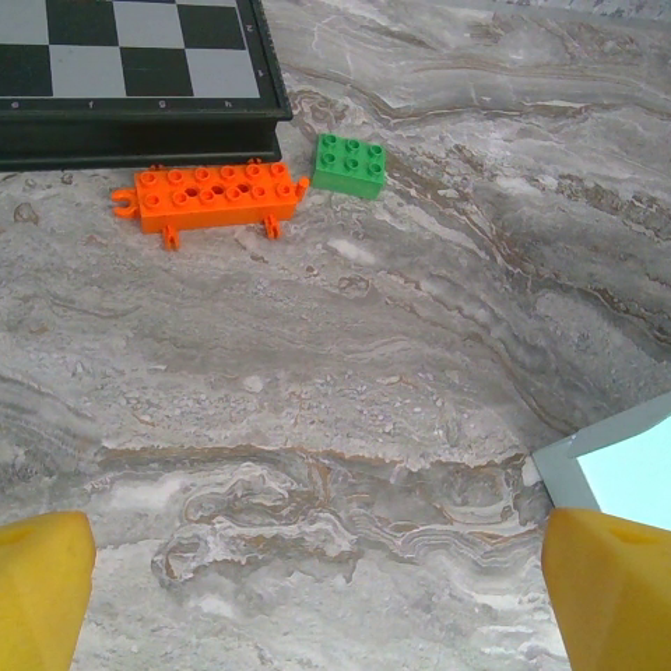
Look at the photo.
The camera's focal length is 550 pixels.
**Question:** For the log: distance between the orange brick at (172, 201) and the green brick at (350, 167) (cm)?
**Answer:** 12.0 cm

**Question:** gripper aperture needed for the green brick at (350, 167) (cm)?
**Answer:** 4.7 cm

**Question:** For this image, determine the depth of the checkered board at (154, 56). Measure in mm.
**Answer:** 337 mm

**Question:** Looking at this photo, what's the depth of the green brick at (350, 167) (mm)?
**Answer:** 365 mm

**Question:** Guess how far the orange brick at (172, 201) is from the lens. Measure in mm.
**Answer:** 326 mm

